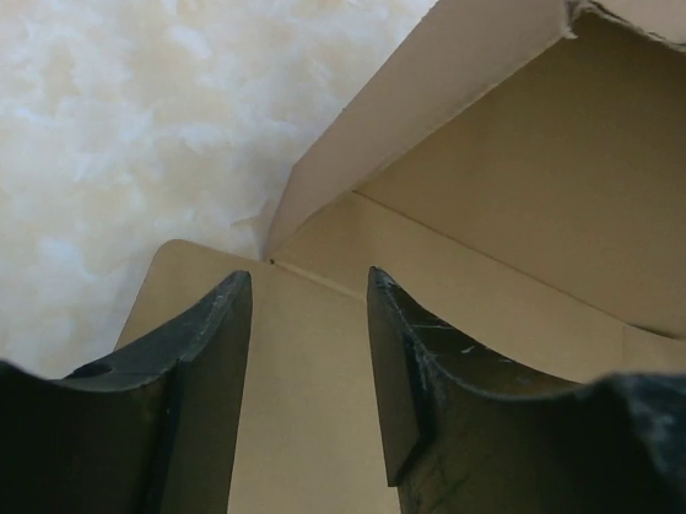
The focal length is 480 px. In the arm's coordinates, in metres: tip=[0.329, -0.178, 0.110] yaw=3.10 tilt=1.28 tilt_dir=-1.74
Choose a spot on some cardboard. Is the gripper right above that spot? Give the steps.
Cardboard: pixel (507, 167)
Where the gripper would land: (234, 327)
Gap right in the picture ≈ 0.092 m
Gap up in the picture ≈ 0.059 m
Picture right, in the arm's axes = (cos(yaw), sin(yaw)) = (cos(3.10), sin(3.10)) = (-0.999, 0.042)
Picture up, in the arm's axes = (-sin(yaw), cos(yaw)) = (-0.042, -0.999)
Move = gap right × picture right + gap up × picture up = 0.092 × (-0.999, 0.042) + 0.059 × (-0.042, -0.999) = (-0.094, -0.055) m
New position = tip + move = (0.329, -0.178) + (-0.094, -0.055) = (0.235, -0.233) m
Distance to move = √((-0.094)² + (-0.055)²) = 0.109 m
Lined up (within 0.02 m)? 0.109 ≥ 0.02, so no
